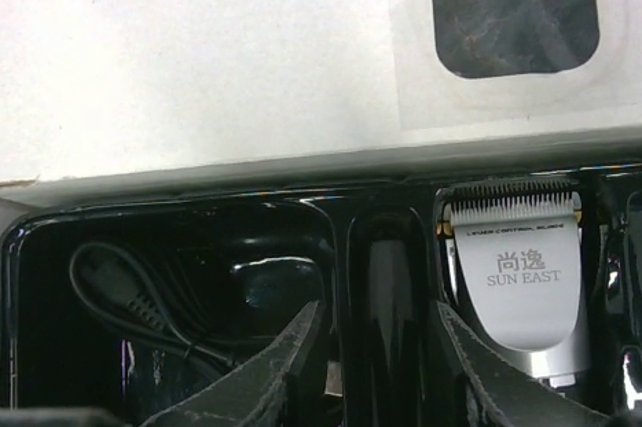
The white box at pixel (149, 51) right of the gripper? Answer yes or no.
No
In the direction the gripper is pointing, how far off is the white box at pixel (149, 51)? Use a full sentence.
To be level with the white box at pixel (149, 51), the gripper must still advance 64 millimetres.
